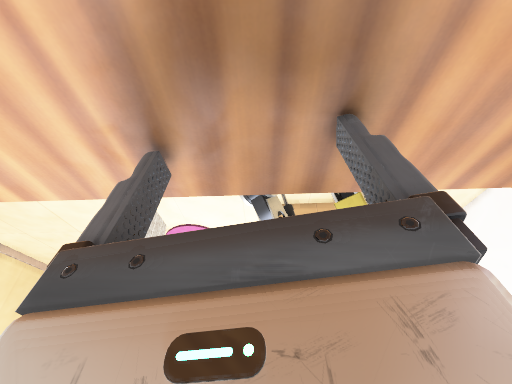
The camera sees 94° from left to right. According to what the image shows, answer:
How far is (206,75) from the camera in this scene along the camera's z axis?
4.64 inches

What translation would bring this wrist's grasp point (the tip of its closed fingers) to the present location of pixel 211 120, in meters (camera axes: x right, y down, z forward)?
(-0.021, -0.014, -0.010)

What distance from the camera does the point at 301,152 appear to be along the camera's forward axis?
0.162 meters

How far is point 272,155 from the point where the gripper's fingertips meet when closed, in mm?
22

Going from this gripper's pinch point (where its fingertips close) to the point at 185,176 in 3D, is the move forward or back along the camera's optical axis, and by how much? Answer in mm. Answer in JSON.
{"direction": "forward", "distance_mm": 31}

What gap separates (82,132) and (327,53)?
0.478 feet

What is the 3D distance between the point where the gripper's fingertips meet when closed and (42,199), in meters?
0.187

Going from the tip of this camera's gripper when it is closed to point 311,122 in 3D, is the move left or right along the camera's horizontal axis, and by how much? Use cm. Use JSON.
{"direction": "right", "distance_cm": 3.8}

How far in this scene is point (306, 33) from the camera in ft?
0.340

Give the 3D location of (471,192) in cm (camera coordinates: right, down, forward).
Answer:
(141.5, 0.3, 156.8)

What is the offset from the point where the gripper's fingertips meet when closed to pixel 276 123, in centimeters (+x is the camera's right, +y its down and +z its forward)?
(1.7, -1.3, -0.8)

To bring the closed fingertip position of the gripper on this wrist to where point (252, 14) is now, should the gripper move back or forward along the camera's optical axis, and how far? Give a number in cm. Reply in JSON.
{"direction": "back", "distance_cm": 5.3}

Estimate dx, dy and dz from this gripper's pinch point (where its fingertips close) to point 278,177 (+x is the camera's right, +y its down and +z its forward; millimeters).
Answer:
(23, 17, 33)

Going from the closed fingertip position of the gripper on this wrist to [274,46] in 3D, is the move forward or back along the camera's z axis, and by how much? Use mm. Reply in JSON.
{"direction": "back", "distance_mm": 43}

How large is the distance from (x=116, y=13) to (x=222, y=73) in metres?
0.047

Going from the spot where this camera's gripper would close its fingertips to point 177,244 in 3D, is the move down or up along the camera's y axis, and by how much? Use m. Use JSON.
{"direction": "down", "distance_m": 0.043}

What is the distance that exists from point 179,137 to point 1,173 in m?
0.142

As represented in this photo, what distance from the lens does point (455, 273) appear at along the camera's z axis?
46 millimetres

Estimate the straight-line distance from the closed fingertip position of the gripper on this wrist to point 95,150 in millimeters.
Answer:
101

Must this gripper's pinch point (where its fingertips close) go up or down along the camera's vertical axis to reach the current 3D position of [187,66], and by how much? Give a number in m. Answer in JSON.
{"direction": "up", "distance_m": 0.032}
